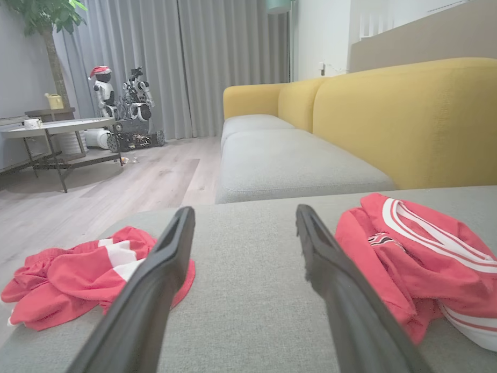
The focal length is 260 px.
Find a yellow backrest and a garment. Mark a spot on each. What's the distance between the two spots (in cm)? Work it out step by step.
Yellow backrest: at (428, 118), depth ≈ 72.4 cm
Garment: at (435, 274), depth ≈ 24.4 cm
Difference in the image plane ≈ 44.0 cm
Depth difference = 72.4 - 24.4 = 48.0 cm
Distance = sqrt(difference in the image plane^2 + depth difference^2) = sqrt(44.0^2 + 48.0^2) = 65.1 cm
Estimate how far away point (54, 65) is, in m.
2.824
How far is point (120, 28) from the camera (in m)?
3.359
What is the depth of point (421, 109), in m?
0.743
